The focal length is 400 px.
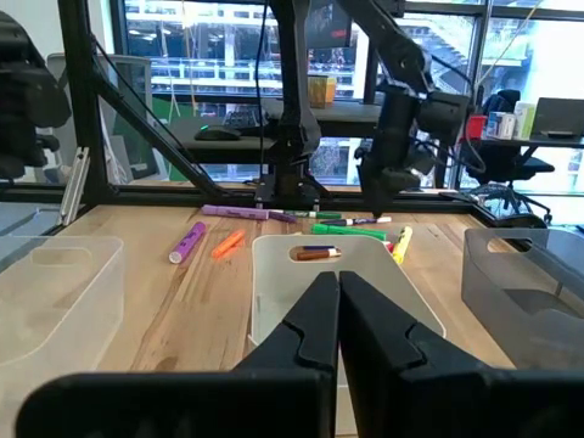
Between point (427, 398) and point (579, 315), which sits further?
point (579, 315)

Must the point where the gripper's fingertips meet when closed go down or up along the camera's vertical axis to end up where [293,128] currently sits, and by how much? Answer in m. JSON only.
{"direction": "up", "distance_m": 0.181}

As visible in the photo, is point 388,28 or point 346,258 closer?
point 346,258

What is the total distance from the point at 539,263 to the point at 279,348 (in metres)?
0.53

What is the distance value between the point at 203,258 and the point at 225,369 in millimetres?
230

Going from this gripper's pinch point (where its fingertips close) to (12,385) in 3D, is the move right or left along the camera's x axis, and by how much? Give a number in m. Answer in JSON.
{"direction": "left", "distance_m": 0.182}

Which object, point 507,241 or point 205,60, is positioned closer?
point 507,241

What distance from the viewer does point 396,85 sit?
0.60m

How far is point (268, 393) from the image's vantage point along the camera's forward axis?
35mm

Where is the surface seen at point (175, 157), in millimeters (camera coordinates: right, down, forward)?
(-220, -117, 753)

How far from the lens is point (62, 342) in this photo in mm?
279

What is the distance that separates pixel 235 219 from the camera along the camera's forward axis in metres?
0.71

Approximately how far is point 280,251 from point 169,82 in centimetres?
322.8

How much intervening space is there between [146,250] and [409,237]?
40.2 cm

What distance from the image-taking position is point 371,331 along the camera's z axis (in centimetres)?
7.0

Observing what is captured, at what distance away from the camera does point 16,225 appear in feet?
2.29

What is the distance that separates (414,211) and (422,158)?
0.18 meters

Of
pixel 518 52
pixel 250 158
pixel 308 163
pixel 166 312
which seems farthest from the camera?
pixel 518 52

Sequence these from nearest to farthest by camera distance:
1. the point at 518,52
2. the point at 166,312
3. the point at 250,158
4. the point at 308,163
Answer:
the point at 166,312, the point at 308,163, the point at 250,158, the point at 518,52

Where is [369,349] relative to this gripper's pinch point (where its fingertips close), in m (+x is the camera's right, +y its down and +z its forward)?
(0.001, 0.005, -0.038)

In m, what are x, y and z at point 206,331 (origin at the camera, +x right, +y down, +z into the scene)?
(-0.086, 0.114, 0.399)

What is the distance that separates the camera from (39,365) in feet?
0.83

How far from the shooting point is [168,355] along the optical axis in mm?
364

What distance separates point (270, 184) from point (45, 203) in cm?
43.4

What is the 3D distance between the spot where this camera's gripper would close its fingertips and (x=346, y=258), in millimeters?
334

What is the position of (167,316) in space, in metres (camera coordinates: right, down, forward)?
(-0.132, 0.104, 0.422)

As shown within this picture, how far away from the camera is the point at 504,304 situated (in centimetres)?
38.8
